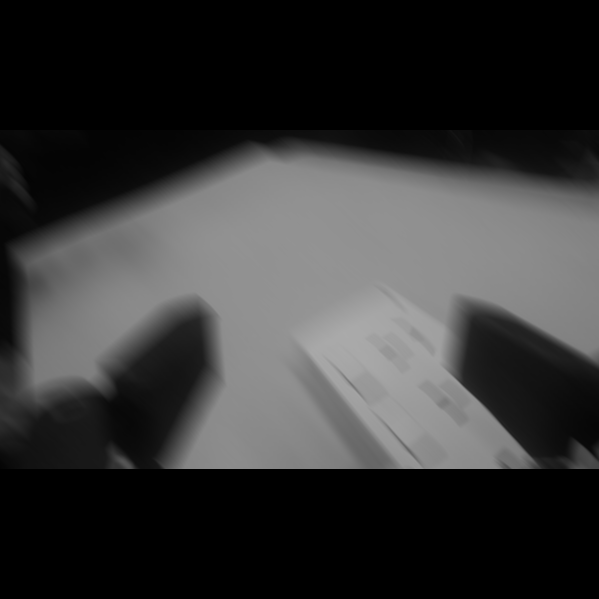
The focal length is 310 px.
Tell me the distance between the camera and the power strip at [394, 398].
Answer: Maybe 17 cm.
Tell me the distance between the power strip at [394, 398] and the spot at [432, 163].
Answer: The distance is about 181 cm.
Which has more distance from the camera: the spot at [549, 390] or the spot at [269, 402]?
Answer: The spot at [269, 402] is the farther one.
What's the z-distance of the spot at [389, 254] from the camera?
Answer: Maybe 31 cm.
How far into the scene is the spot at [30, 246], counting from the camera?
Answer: Depth: 49 cm.
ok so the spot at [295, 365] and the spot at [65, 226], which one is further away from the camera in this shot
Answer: The spot at [65, 226] sits farther back.
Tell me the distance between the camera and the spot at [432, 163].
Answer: I'd estimate 165 cm.
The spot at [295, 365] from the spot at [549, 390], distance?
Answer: Around 18 cm, point to point.
